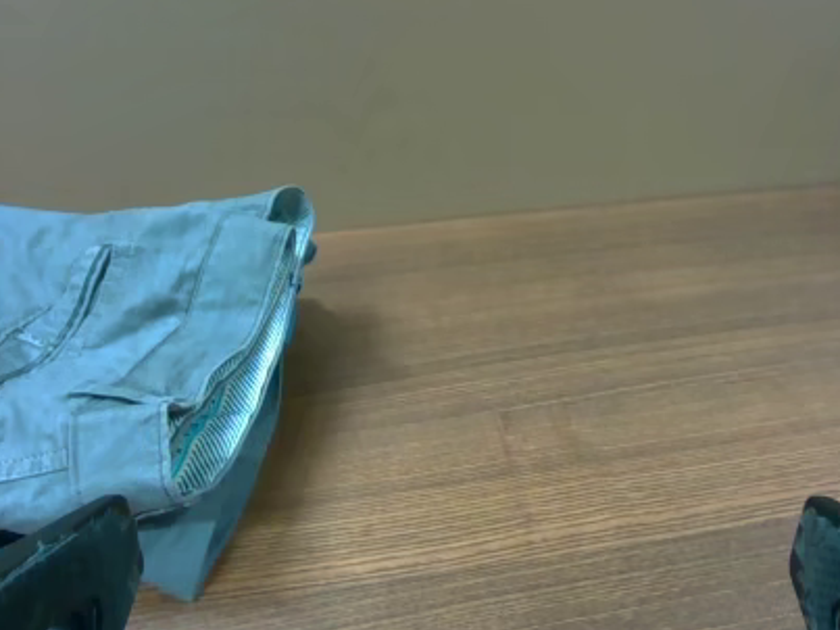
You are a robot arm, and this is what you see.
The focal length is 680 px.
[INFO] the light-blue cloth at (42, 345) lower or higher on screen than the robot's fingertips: higher
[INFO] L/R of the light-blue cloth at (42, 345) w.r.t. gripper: left
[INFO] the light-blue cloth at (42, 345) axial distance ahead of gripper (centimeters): 22.1
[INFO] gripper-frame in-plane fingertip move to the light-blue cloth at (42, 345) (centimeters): left 21.7 and down 10.1
